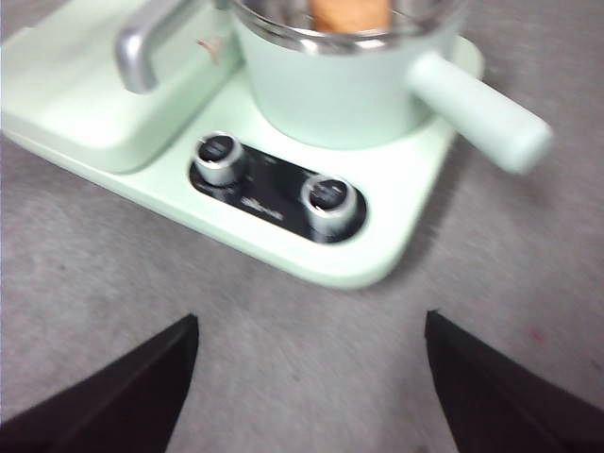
Fingertips to the steamer at (x=330, y=90): how far?
Answer: 0.183 m away.
